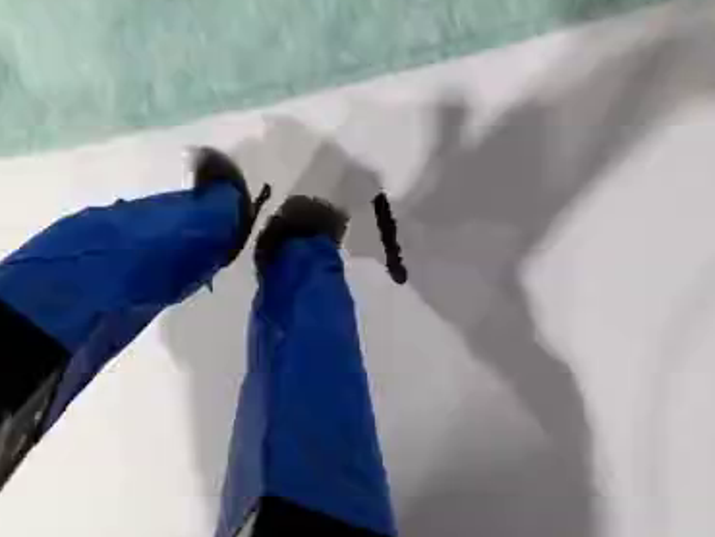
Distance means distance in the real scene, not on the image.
From the spot at [497, 197] to the spot at [518, 530] it is 6 centimeters.
The spot at [331, 205] has a depth from the camera of 17 centimeters.
The spot at [659, 462] lies at roughly 16 centimeters from the camera.
The estimated depth of the spot at [538, 186] from the camera is 15 centimeters.
Seen from the camera, the spot at [518, 530] lies at a depth of 17 centimeters.
